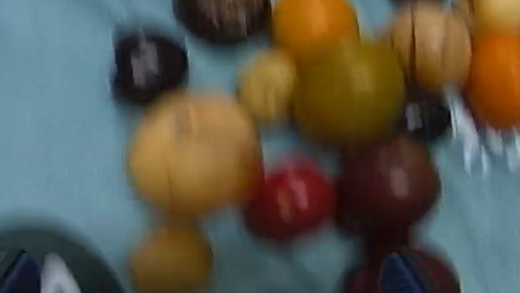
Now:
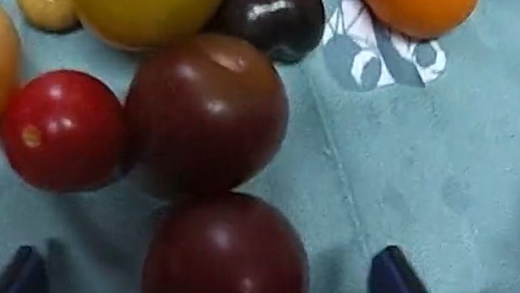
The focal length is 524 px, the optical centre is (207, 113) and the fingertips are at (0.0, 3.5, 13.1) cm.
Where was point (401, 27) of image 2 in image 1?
[496, 125]
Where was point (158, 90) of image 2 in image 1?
[369, 178]
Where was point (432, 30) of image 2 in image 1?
[516, 126]
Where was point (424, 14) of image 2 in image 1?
[512, 117]
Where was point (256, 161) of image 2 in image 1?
[421, 227]
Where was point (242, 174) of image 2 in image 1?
[410, 236]
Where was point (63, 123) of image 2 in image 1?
[306, 200]
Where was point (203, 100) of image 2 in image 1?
[396, 186]
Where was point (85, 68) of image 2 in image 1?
[308, 158]
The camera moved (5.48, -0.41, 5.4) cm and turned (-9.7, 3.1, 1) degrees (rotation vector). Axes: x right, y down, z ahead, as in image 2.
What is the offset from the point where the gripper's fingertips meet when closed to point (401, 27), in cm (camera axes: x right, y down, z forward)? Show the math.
In image 1: (496, 125)
Lens distortion: too large to triangulate
Depth by eye ≈ 16.0 cm
Right of the camera ≈ 6.3 cm
Down from the camera ≈ -2.8 cm
From the fingertips = (right, down, depth) - fingertips = (6.3, -2.8, 16.0) - (0.0, 3.5, 13.1) = (6.3, -6.3, 2.9) cm
Between the fingers? no
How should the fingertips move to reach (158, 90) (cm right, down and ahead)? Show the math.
In image 1: (369, 178)
Lens distortion: small
Corrected for the turn = (369, 178) rotated by (9.7, -3.1, -1) degrees = (338, 86)
Parallax in x = 338 - 158 = 180 px
Pixels from centre = 338 - 207 = 131 px
Depth = (focal length × move right - pixels from centre × move ahead) / parallax = (524 × 5.48 - 131 × 5.4) / 180 = (2871.52 - 707.4) / 180 = 2164.12 / 180 = 12.0 cm
Right of the camera = (x - centre x) × depth / focal length = (158 - 207) × 12.0 / 524 = -1.1 cm
Down from the camera = (y - centre y) × depth / focal length = (90 - 113) × 12.0 / 524 = -0.5 cm
From the fingertips = (right, down, depth) - fingertips = (-1.1, -0.5, 12.0) - (0.0, 3.5, 13.1) = (-1.1, -4.0, -1.1) cm
Between the fingers? no
